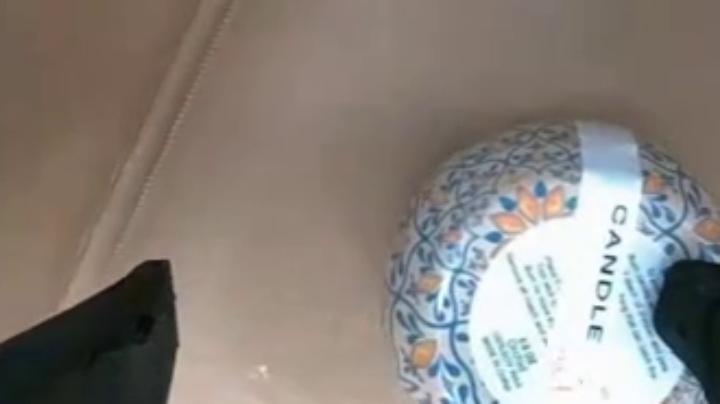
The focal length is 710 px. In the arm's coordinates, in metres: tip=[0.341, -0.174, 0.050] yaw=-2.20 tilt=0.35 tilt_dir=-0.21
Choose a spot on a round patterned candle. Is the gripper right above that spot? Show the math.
Round patterned candle: pixel (557, 215)
Spot straight below the gripper: (456, 286)
Offset right in the image ≈ 0.017 m
Offset up in the image ≈ 0.012 m
Image right, in the arm's axes = (cos(yaw), sin(yaw)) = (cos(-2.20), sin(-2.20)) = (-0.589, -0.808)
Image up, in the arm's axes = (-sin(yaw), cos(yaw)) = (0.808, -0.589)
Move = offset right × image right + offset up × image up = 0.017 × (-0.589, -0.808) + 0.012 × (0.808, -0.589) = (0.000, -0.021) m
Goal = tip + move = (0.341, -0.174) + (0.000, -0.021) = (0.341, -0.195) m
Distance to move = √(0.000² + (-0.021)²) = 0.021 m
Lined up (within 0.02 m)? 0.021 ≥ 0.02, so no
